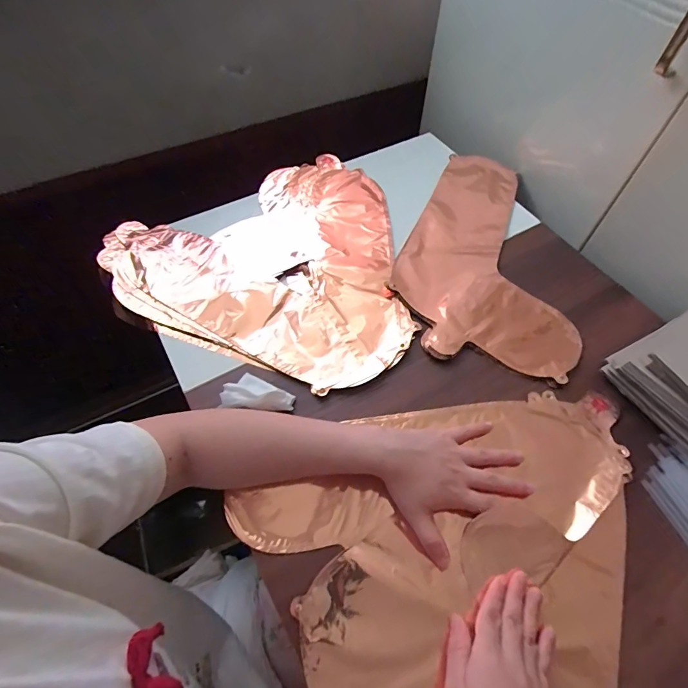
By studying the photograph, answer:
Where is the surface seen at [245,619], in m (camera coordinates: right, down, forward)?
(-0.116, 0.324, 0.474)

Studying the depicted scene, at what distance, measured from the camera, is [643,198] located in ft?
1.72

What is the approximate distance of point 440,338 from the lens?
0.50 m

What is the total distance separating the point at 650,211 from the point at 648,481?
13.51 inches

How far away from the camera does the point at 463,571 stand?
36.8 cm

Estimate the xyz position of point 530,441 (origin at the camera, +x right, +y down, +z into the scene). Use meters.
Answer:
(0.203, 0.106, 0.438)

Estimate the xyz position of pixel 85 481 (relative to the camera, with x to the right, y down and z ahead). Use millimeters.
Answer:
(-176, 93, 273)

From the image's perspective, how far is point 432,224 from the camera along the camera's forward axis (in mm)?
612

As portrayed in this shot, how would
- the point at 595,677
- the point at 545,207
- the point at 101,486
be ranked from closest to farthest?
the point at 101,486, the point at 595,677, the point at 545,207

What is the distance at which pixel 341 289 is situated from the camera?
0.54 m

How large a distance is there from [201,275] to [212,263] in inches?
0.90

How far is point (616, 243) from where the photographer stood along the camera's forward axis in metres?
0.57

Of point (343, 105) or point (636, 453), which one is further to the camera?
point (343, 105)

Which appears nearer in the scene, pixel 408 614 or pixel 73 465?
pixel 73 465

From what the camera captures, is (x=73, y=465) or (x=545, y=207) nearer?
(x=73, y=465)

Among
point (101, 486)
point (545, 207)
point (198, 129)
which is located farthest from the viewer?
point (198, 129)

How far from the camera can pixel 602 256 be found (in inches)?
23.05

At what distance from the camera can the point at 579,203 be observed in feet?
2.23

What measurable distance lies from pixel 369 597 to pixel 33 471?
11.15 inches

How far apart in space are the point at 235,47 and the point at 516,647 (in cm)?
101.1

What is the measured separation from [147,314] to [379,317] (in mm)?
295

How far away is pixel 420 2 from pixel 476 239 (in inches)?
27.63

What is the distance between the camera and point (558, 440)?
0.44 meters
